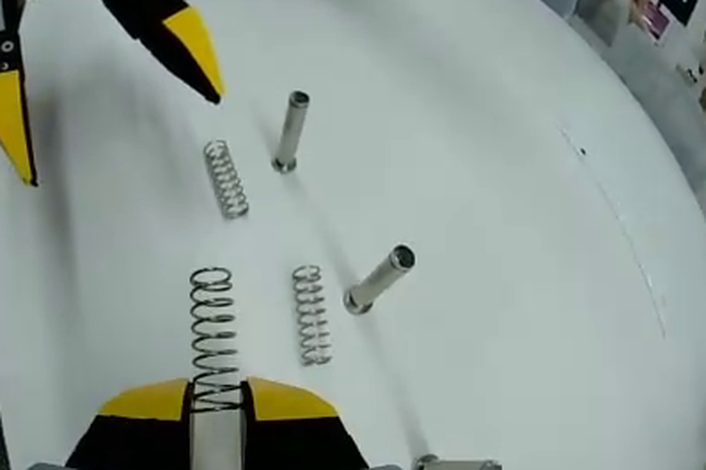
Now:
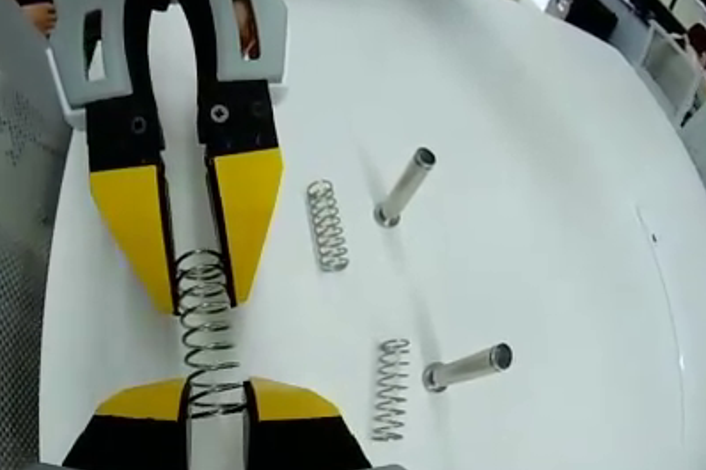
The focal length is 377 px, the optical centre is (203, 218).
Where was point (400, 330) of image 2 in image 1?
[309, 258]
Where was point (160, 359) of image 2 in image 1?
[93, 321]
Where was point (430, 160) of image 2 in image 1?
[304, 99]
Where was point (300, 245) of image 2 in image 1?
[204, 202]
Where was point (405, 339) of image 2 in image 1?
[315, 266]
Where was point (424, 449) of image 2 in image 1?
[357, 370]
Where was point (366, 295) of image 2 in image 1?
[271, 234]
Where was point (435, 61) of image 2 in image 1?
[326, 22]
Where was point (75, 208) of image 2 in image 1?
[7, 210]
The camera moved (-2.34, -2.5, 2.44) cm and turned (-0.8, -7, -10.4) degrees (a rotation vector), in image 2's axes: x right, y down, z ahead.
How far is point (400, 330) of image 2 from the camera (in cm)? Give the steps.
Same point in image 1: (309, 258)
Lens distortion: too large to triangulate
Depth by eye ~ 17.2 cm
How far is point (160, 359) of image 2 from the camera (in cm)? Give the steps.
Same point in image 1: (93, 321)
Lens distortion: too large to triangulate
Depth by eye ~ 17.1 cm
